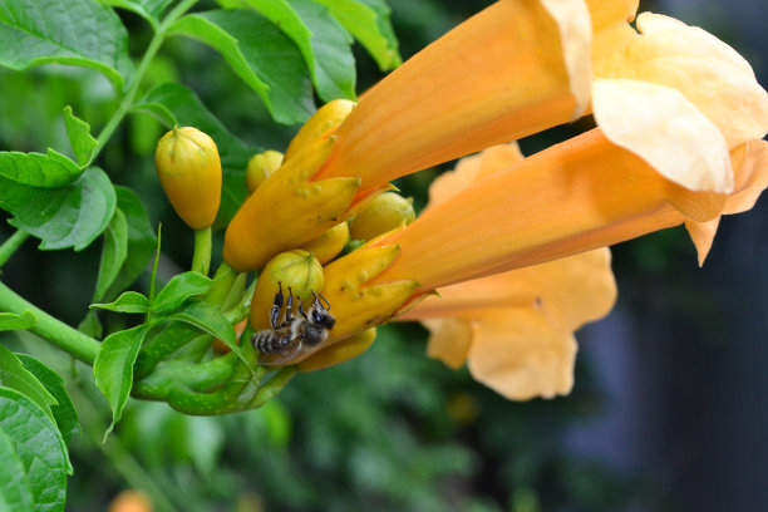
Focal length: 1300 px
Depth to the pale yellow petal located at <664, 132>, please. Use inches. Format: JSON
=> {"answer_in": 7}
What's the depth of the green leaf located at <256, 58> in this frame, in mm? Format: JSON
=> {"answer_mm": 234}
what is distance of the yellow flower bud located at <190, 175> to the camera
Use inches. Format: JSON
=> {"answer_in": 8}
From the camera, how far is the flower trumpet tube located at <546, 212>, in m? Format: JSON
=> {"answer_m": 0.20}
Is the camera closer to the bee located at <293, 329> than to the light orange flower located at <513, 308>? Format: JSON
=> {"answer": true}
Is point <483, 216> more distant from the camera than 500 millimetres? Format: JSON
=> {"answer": false}
